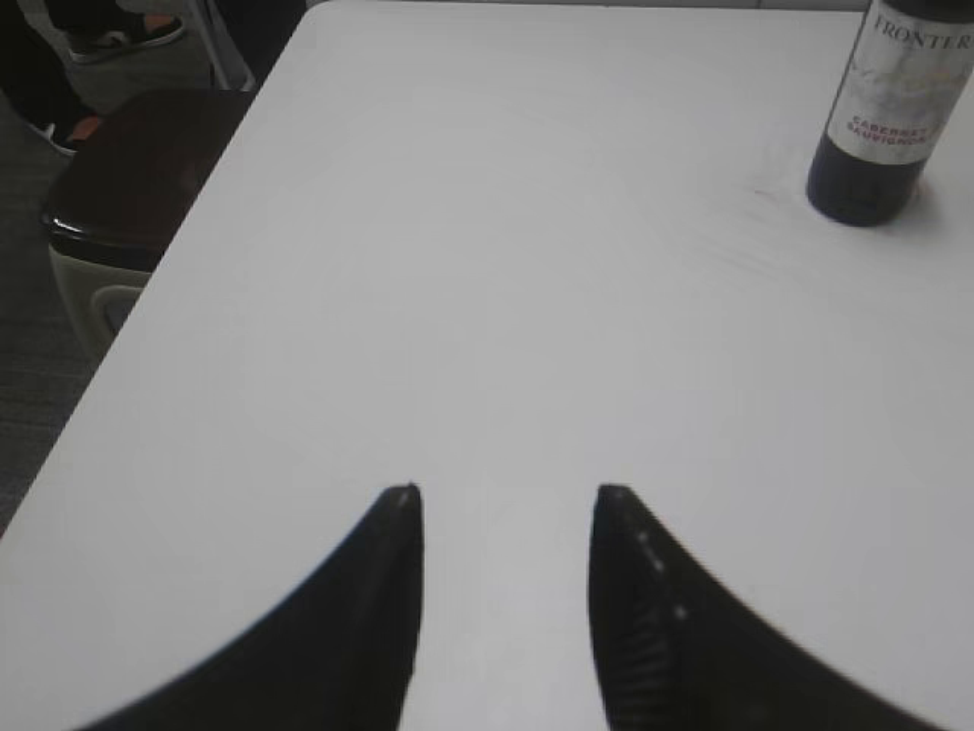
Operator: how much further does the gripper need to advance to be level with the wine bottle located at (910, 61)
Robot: Around 0.296 metres to go.
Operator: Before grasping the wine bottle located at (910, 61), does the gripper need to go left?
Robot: No.
